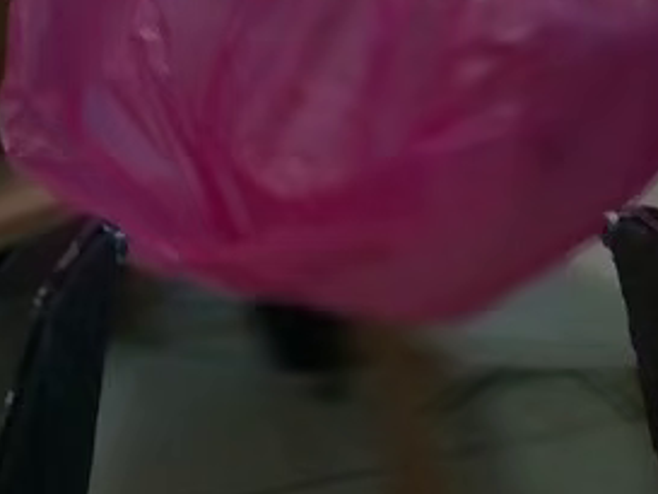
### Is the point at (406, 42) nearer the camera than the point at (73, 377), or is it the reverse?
point at (73, 377)

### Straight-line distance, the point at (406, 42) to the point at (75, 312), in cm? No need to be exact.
11

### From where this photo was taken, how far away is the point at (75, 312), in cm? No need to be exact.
9

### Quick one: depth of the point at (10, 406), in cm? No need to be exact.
7

